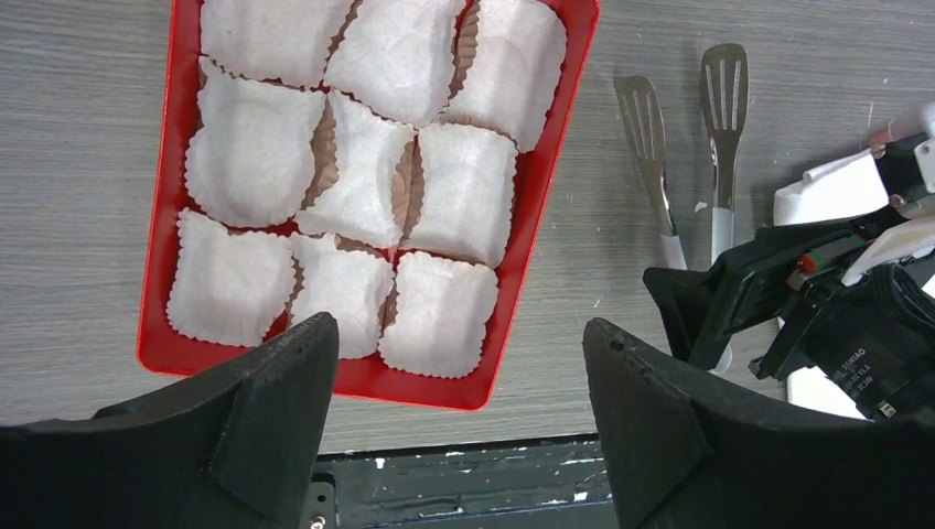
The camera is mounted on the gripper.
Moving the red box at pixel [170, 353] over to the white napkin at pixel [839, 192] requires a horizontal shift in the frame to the right.
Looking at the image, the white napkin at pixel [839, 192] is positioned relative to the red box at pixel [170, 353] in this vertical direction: up.
